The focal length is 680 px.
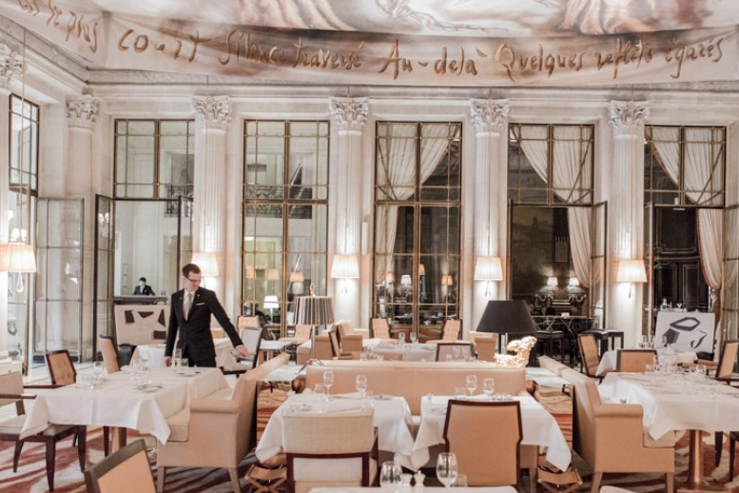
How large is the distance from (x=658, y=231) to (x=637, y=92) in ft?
17.3

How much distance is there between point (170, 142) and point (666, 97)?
409 inches

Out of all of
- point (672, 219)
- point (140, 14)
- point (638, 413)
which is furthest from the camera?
point (672, 219)

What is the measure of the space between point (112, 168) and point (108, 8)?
4.43 metres

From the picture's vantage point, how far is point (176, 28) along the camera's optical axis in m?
11.0

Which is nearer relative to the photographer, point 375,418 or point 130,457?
point 130,457

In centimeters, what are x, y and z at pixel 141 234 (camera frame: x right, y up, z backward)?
(-596, 29, -1816)

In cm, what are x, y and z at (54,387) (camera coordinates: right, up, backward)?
(-290, -131, -636)

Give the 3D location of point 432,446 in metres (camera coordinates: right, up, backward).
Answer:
(0.51, -1.63, -5.42)

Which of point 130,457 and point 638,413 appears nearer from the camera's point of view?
point 130,457

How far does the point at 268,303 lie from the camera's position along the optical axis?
14.3 meters

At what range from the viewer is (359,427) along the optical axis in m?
4.30

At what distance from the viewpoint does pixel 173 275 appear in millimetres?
18383

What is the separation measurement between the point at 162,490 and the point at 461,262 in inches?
365

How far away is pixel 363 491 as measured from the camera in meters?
2.85

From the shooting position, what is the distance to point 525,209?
18.1 meters

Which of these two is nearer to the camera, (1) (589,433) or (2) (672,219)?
(1) (589,433)

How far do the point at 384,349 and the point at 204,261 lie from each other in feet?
16.7

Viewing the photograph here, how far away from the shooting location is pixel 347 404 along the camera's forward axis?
513 centimetres

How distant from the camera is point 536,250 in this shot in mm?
17738

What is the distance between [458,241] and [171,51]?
6450mm

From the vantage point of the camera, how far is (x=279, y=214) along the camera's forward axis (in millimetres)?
14674

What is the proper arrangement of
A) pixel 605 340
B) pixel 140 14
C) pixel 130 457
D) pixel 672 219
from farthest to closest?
1. pixel 672 219
2. pixel 605 340
3. pixel 140 14
4. pixel 130 457
